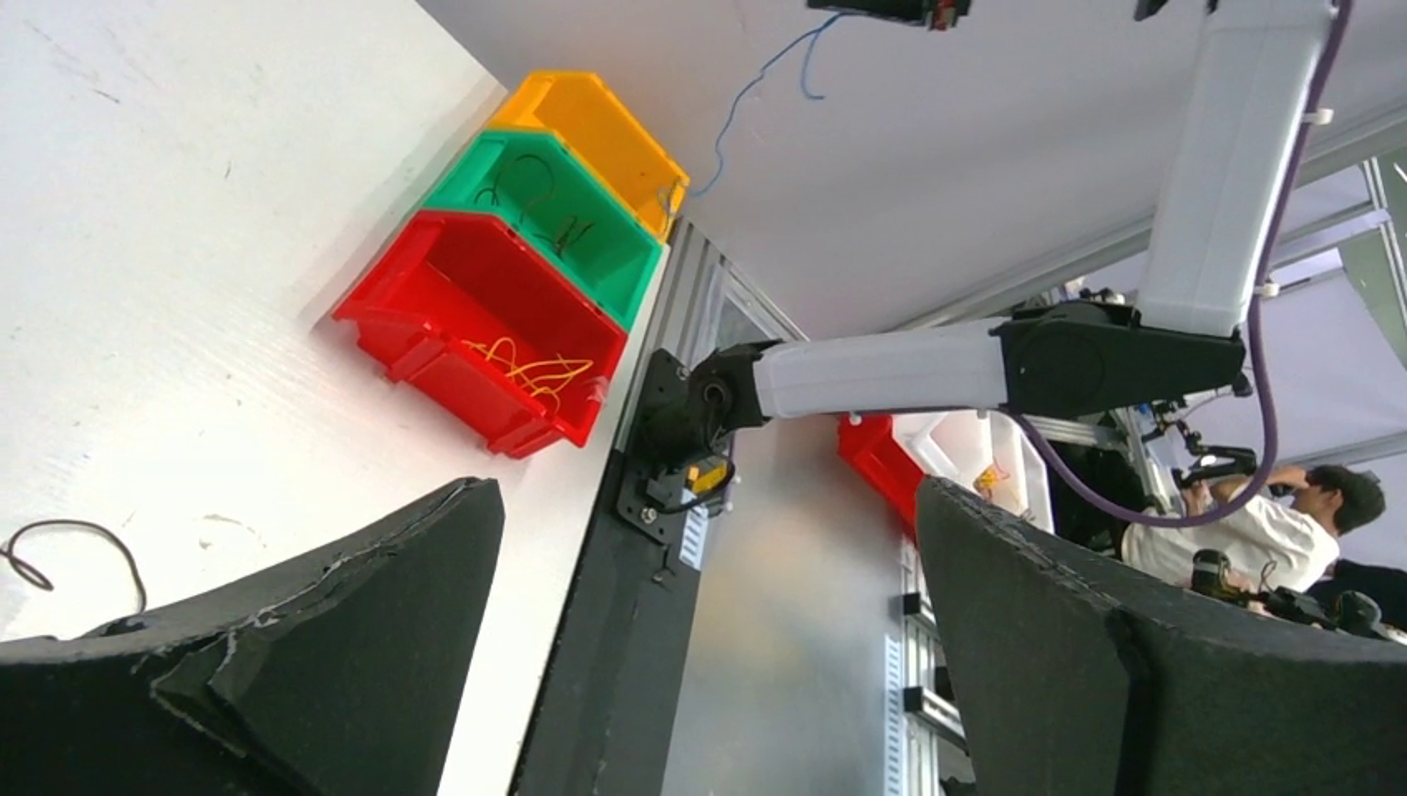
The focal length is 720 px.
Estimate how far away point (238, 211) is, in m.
0.462
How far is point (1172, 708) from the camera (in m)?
0.065
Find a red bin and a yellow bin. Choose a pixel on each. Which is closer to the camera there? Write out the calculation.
Red bin: at (481, 360), depth ≈ 47.3 cm
Yellow bin: at (564, 103), depth ≈ 70.1 cm
Compare the depths: 47.3 < 70.1
Closer: red bin
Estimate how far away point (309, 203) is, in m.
0.501
